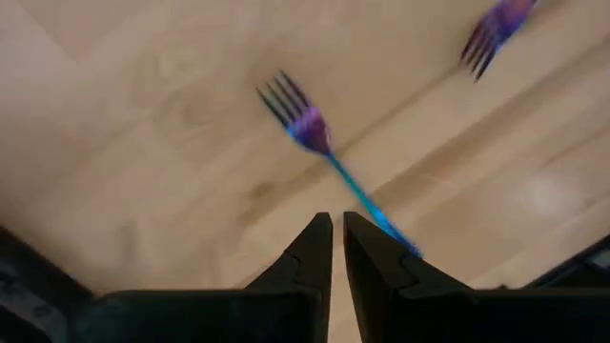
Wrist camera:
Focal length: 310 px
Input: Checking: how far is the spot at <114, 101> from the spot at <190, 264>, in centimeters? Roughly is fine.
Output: 14
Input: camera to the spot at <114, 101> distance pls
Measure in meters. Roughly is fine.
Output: 0.20
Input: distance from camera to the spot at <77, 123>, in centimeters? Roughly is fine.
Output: 20
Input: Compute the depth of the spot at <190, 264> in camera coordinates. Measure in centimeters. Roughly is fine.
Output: 25
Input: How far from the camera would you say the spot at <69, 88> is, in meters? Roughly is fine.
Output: 0.19
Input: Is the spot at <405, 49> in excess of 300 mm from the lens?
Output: no
